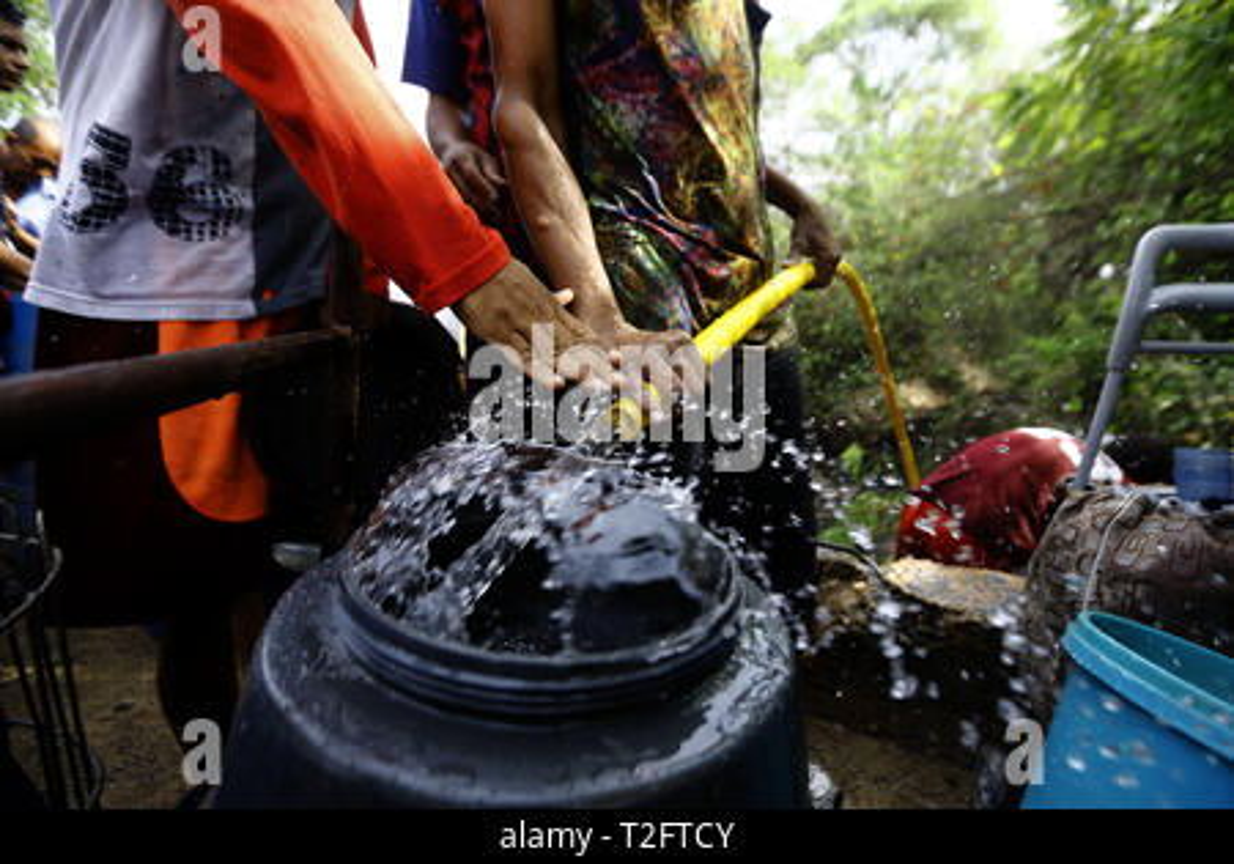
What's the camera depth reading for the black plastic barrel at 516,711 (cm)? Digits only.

64.2

